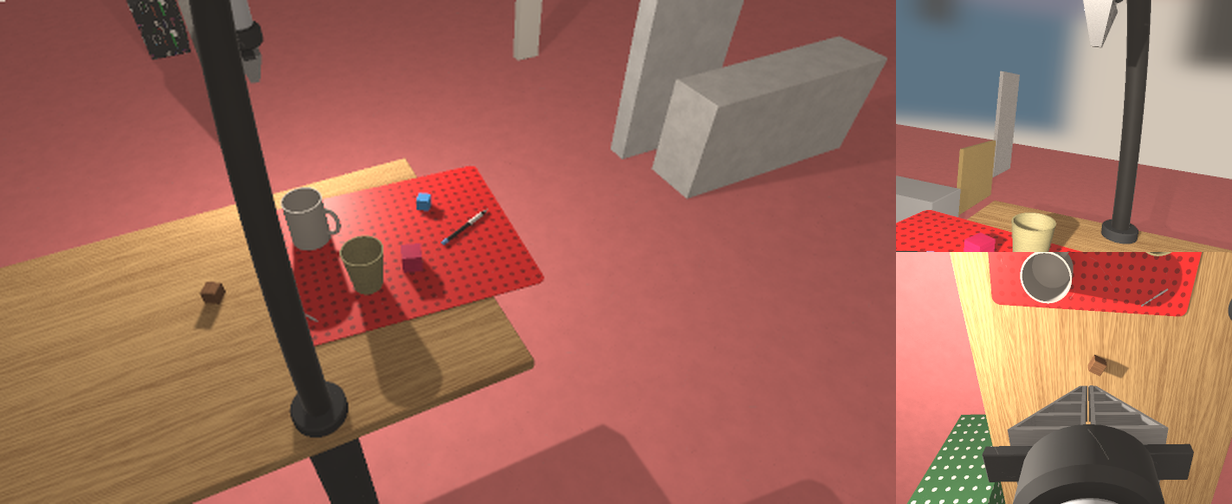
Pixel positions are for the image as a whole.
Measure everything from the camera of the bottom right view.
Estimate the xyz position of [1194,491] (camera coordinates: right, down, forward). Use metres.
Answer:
(0.413, 0.355, 0.839)

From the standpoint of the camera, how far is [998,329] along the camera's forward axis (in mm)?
583

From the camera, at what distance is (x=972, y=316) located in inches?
22.47

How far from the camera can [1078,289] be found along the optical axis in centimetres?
52.3

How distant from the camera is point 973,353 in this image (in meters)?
0.618

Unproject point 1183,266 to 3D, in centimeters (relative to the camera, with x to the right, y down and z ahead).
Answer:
(23.7, -22.1, 48.5)

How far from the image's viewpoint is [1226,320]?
540 millimetres

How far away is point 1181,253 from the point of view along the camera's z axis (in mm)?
473

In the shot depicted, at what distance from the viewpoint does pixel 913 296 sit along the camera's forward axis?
1.230 metres

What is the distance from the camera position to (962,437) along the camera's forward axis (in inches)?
56.04

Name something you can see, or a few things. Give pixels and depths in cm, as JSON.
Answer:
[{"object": "cube", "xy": [1097, 364], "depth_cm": 58.1}, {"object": "mug", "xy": [1048, 273], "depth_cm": 50.6}]
